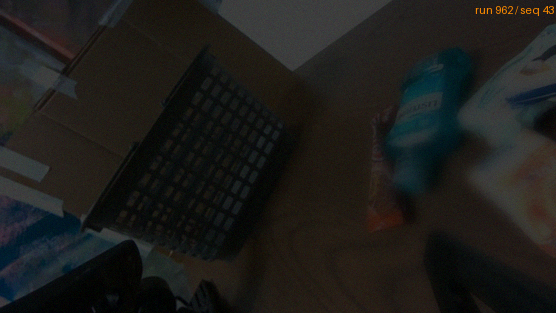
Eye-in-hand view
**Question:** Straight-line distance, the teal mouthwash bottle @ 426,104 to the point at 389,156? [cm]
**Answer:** 6.4 cm

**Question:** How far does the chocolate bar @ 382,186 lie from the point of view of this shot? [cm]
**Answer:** 29.7 cm

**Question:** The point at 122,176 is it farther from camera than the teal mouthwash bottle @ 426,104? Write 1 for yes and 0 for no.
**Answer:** 1

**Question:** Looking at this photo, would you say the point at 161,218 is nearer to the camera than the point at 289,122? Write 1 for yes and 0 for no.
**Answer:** 1

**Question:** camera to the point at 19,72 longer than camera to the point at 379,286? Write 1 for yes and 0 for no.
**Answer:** 1

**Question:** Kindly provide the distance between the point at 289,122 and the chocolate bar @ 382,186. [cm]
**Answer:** 50.0 cm

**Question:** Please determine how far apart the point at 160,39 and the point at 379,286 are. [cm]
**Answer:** 95.8 cm

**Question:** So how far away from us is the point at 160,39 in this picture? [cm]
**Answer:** 92.5 cm

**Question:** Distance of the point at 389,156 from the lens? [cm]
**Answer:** 31.1 cm

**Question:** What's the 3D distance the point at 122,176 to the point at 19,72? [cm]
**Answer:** 63.1 cm

